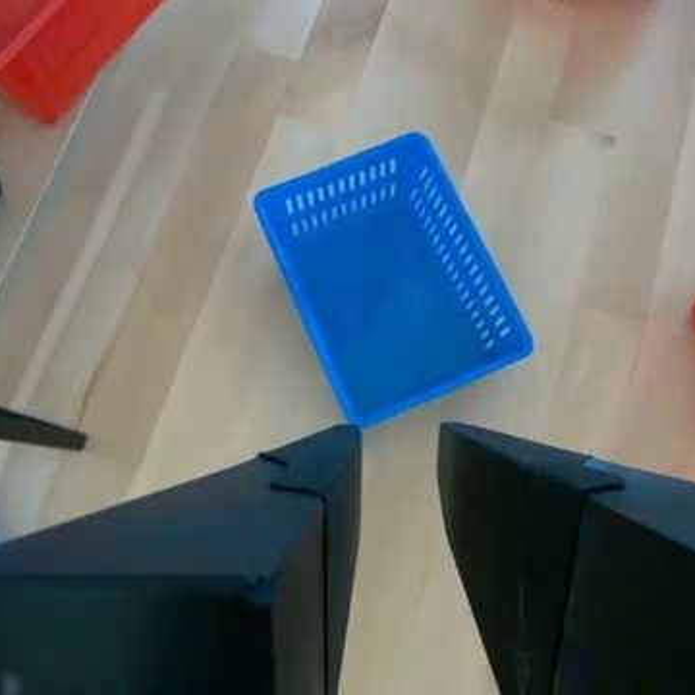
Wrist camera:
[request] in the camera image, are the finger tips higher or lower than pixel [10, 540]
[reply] higher
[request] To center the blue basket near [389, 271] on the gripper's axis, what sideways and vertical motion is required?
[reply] 2.4 cm to the right / 3.8 cm down
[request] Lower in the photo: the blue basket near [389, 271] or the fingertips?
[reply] the fingertips
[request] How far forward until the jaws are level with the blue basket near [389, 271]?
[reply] 33.2 cm
